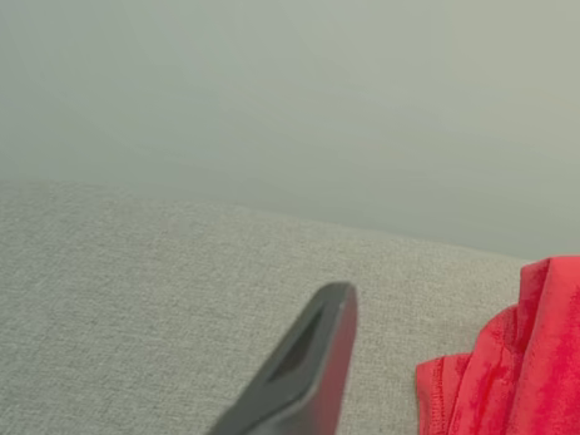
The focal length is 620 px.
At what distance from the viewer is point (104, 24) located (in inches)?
27.66

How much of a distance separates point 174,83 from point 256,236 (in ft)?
1.086

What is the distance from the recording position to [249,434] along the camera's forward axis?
3.07 inches

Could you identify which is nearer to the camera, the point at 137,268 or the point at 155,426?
the point at 155,426

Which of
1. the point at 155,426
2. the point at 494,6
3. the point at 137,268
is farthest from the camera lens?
the point at 494,6

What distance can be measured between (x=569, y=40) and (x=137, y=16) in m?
0.442

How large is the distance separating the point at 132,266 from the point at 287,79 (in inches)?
14.12

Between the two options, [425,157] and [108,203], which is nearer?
[108,203]

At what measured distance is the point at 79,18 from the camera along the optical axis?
0.704m

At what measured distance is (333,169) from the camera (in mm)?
742

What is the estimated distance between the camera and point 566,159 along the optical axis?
0.686m

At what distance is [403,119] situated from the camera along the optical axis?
2.280 ft

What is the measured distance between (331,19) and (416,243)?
0.976ft

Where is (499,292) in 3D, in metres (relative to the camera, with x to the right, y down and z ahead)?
(0.142, 0.052, 0.405)

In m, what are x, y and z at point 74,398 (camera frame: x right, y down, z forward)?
(-0.093, 0.081, 0.300)

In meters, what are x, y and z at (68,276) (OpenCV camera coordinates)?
(-0.120, 0.034, 0.385)

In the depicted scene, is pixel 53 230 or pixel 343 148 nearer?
pixel 53 230

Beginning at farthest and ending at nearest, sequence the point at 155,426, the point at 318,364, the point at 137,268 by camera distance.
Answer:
1. the point at 137,268
2. the point at 155,426
3. the point at 318,364

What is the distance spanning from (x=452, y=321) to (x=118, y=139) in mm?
514

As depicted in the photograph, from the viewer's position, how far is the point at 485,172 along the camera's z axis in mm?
711

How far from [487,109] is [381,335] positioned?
410 mm

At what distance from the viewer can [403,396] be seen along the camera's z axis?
0.997 feet

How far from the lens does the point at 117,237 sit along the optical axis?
0.428 metres
